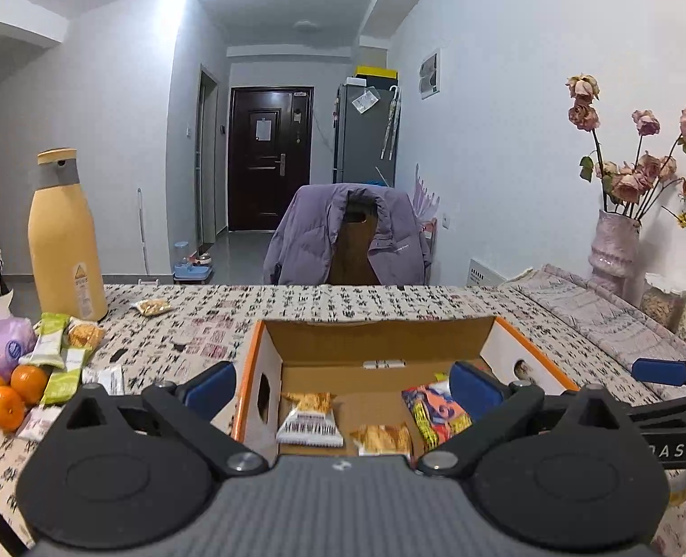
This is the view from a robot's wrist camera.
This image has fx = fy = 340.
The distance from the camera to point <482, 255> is 60.8 inches.
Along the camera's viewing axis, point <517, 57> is 42.2 inches out.
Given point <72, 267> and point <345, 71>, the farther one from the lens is point <345, 71>.
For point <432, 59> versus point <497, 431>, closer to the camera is point <497, 431>.
